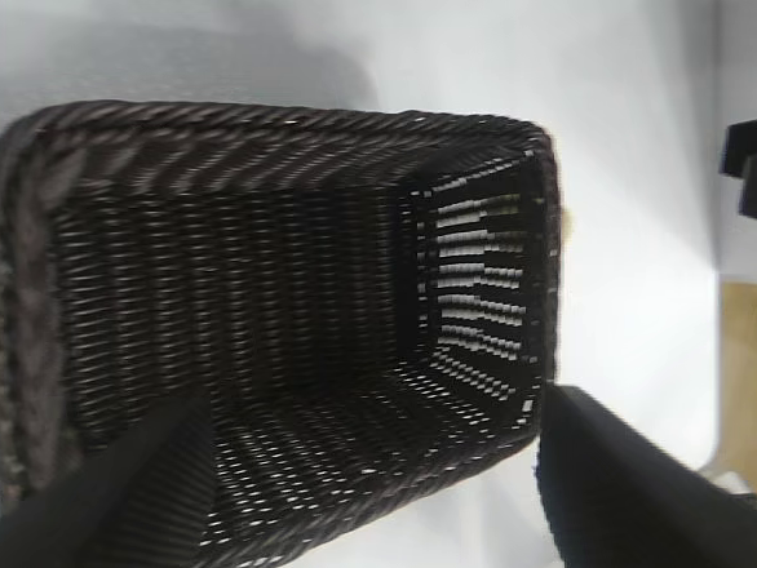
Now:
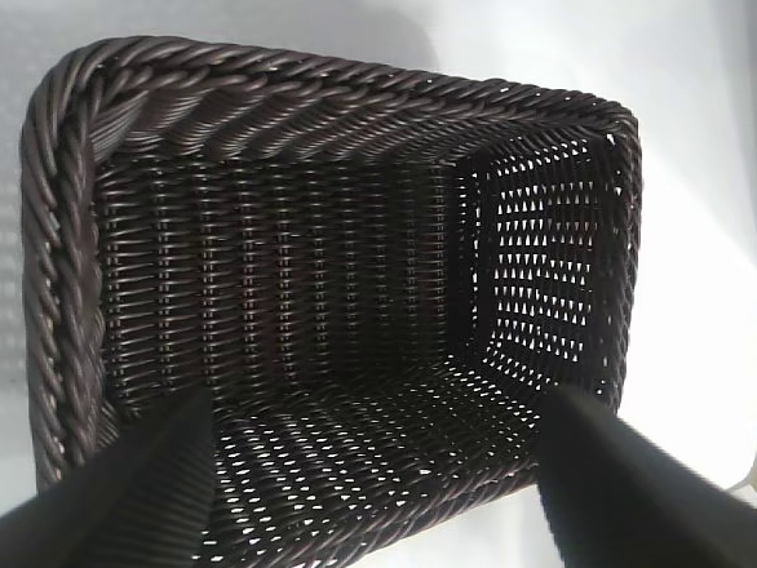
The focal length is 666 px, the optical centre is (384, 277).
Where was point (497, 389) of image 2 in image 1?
[445, 390]
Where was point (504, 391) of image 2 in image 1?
[451, 392]
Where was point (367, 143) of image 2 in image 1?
[305, 173]
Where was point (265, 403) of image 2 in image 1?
[222, 418]
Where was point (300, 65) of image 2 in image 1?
[223, 114]
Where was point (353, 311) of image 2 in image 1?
[304, 327]
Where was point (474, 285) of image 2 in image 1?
[420, 296]
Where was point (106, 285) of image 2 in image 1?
[66, 318]
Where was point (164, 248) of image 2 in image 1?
[118, 281]
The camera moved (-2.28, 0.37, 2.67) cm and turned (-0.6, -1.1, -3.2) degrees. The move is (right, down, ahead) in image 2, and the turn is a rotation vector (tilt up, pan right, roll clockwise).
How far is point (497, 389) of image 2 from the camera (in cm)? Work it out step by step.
In image 1: (445, 390)
Lens distortion: small
With the camera's turn undone = (445, 390) rotated by (0.6, 1.1, 3.2) degrees = (452, 387)
Shift in x = 452 - 497 = -45 px
Pixels from centre = 452 - 384 = 68 px
Depth = (focal length × move right - pixels from centre × move ahead) / shift = (666 × (-2.28) - 68 × 2.67) / (-45) = (-1518.48 - 181.56) / (-45) = -1700.04 / (-45) = 37.8 cm
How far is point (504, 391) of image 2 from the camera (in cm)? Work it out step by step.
In image 1: (451, 392)
Lens distortion: small
With the camera's turn undone = (451, 392) rotated by (0.6, 1.1, 3.2) degrees = (457, 389)
Shift in x = 457 - 504 = -47 px
Pixels from centre = 457 - 384 = 73 px
Depth = (focal length × move right - pixels from centre × move ahead) / shift = (666 × (-2.28) - 73 × 2.67) / (-47) = (-1518.48 - 194.91) / (-47) = -1713.39 / (-47) = 36.5 cm
